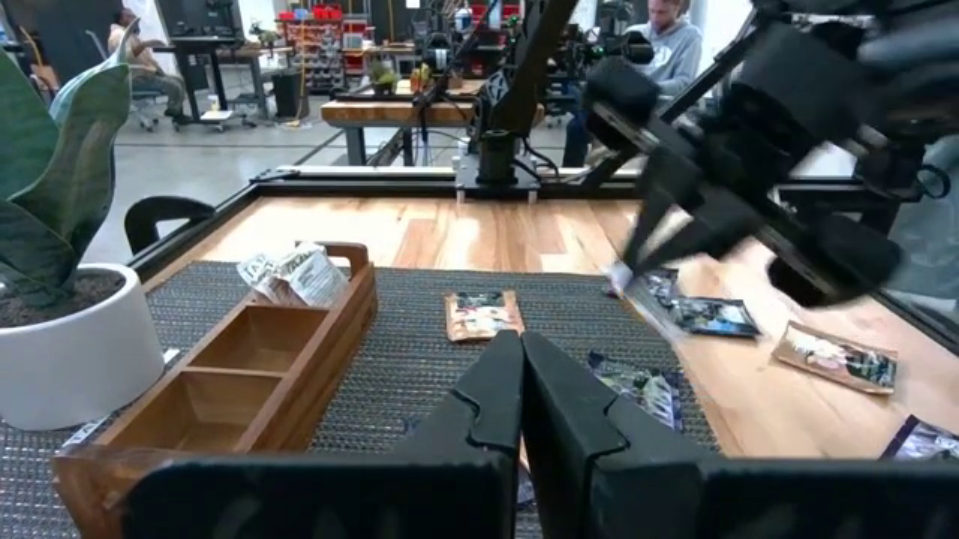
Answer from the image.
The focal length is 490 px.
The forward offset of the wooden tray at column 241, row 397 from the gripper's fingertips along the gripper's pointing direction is 165 mm.
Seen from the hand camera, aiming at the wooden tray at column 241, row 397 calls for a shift down.
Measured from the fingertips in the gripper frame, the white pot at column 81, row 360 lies 263 mm left, 98 mm down and 168 mm forward.
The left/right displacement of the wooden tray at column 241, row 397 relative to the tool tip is 164 mm left.
